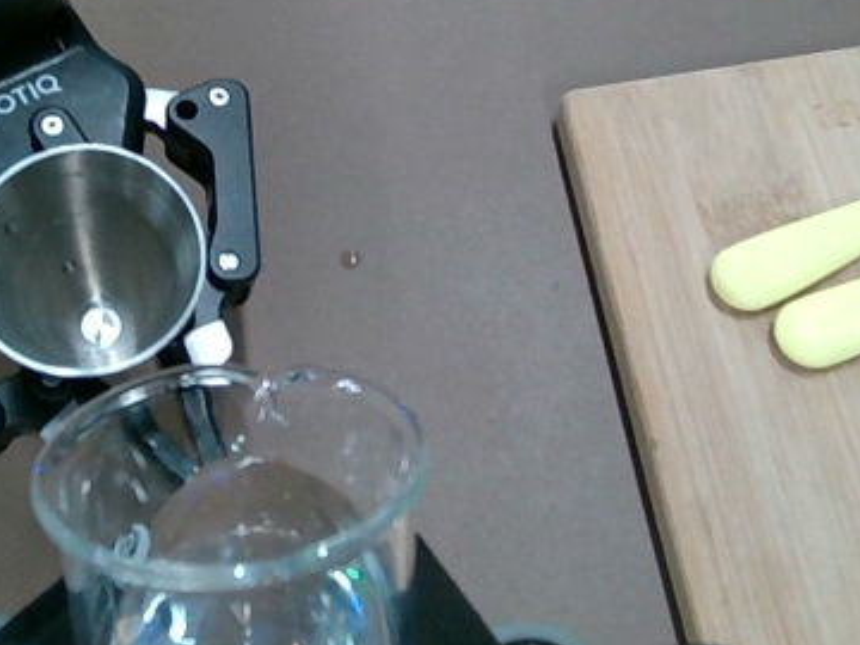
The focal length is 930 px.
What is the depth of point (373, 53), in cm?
36.0
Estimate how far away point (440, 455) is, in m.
0.30
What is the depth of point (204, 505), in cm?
14.3
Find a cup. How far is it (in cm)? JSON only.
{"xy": [84, 266], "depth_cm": 18.5}
